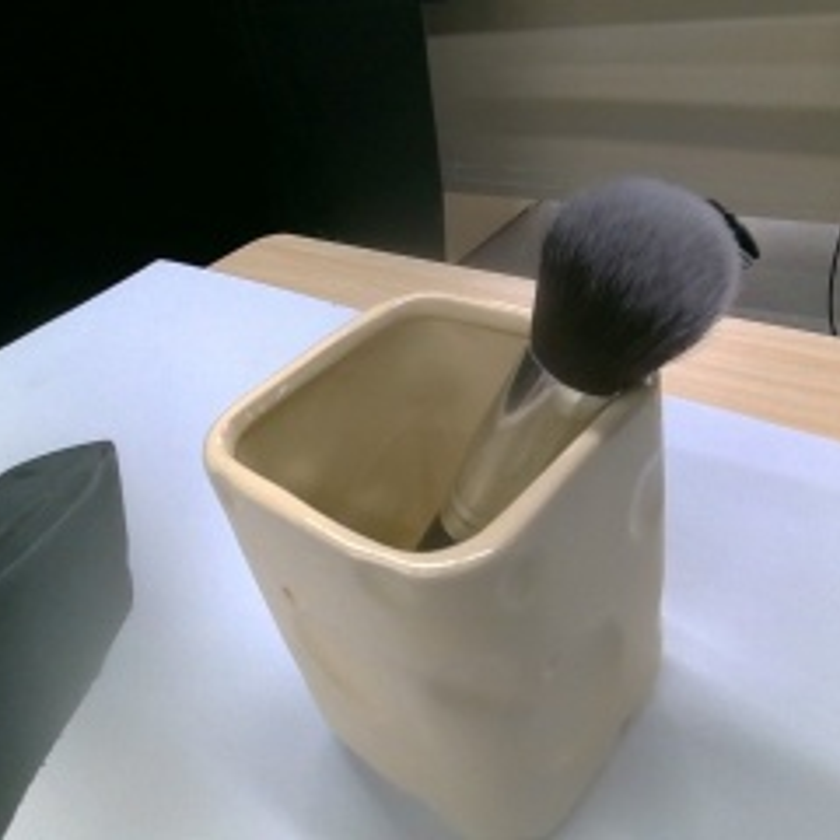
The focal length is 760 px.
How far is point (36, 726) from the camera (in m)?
0.071
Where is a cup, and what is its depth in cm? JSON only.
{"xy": [474, 649], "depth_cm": 13.8}
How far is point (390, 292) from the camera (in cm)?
49.7
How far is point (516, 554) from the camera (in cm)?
13.0
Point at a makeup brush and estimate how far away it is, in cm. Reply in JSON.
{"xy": [649, 250], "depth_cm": 12.8}
